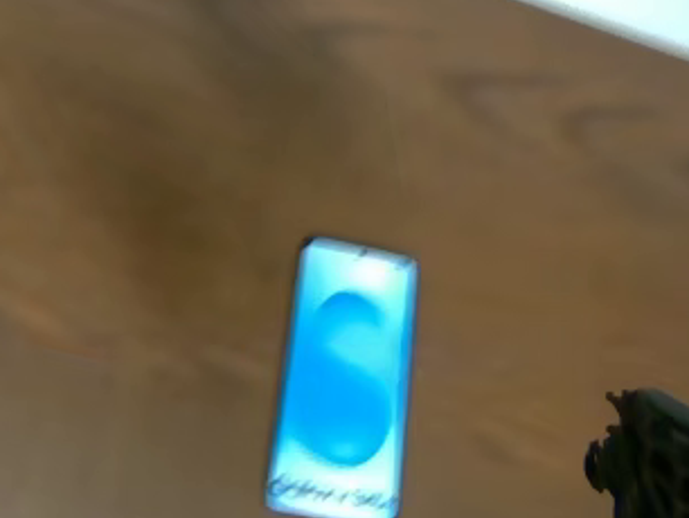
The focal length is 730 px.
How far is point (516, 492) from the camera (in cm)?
43.6
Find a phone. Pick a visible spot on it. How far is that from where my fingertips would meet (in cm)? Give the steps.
Where the fingertips would meet: at (239, 433), depth ≈ 9.5 cm
Phone: at (334, 478), depth ≈ 41.0 cm
Ahead = object depth − fingertip depth = 41.0 − 9.5 = 31.5 cm
Right of the fingertips ≈ 5.0 cm
Down from the fingertips ≈ 13.7 cm
Distance = √(ahead² + right² + down²) = √(31.5² + 5.0² + 13.7²) = 34.7 cm
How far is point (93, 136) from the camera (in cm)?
46.6
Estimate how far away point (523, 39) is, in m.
0.572
